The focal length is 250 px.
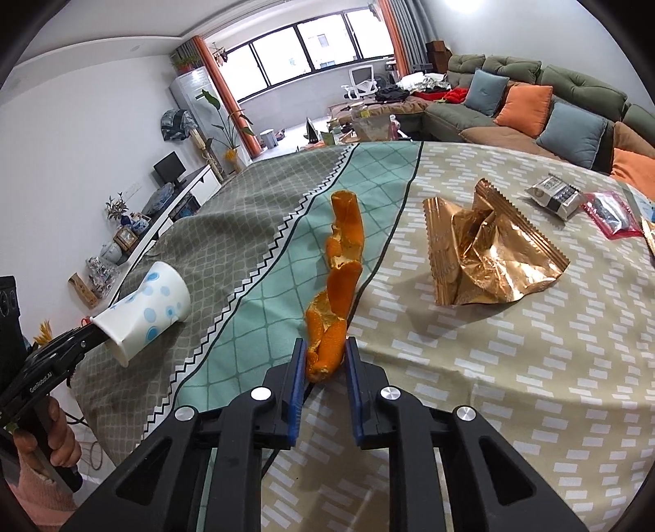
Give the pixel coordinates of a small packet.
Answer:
[557,196]

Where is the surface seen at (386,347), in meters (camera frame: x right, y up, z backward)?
(0.033, -0.034, -0.124)

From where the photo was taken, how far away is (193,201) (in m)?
2.141

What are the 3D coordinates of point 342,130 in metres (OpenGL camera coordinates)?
(0.126, 0.969, -1.401)

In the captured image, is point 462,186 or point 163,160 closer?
point 462,186

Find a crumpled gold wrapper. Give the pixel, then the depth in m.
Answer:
(487, 249), 0.133 m

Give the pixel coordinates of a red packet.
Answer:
(614, 215)

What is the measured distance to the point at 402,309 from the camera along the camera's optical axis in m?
0.136

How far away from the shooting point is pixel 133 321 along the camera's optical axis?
0.126 metres

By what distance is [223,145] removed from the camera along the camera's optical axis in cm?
277.7

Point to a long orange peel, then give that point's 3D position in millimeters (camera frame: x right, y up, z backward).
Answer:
(340, 266), at (10, 9, -147)

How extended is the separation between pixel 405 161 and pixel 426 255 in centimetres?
14.2

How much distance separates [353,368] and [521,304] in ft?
0.344

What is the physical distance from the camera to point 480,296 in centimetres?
11.0

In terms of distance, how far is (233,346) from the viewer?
15.6 centimetres

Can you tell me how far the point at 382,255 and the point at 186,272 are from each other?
186mm

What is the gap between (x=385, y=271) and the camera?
160 millimetres

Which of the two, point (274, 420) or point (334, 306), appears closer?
point (274, 420)

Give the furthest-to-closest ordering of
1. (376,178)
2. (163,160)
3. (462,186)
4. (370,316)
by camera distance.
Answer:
(163,160) > (376,178) > (462,186) > (370,316)

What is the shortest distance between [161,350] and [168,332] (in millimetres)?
17

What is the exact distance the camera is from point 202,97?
2.302 m
